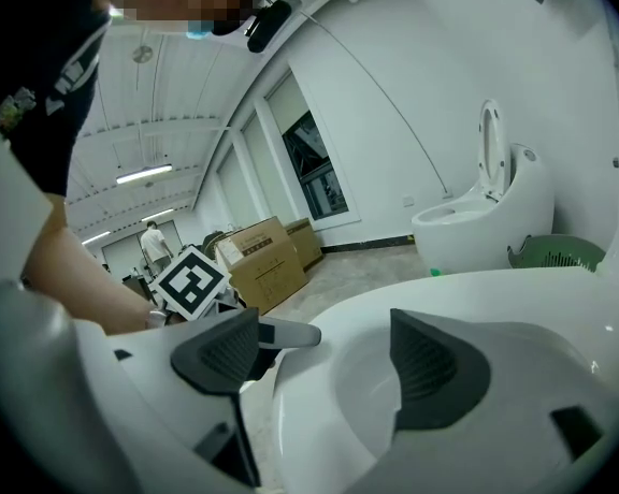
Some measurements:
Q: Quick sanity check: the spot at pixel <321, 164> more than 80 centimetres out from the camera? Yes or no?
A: Yes
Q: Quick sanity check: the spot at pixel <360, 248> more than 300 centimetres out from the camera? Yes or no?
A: No
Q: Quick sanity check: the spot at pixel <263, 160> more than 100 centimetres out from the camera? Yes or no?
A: Yes
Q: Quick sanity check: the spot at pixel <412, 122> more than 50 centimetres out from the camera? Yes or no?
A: Yes
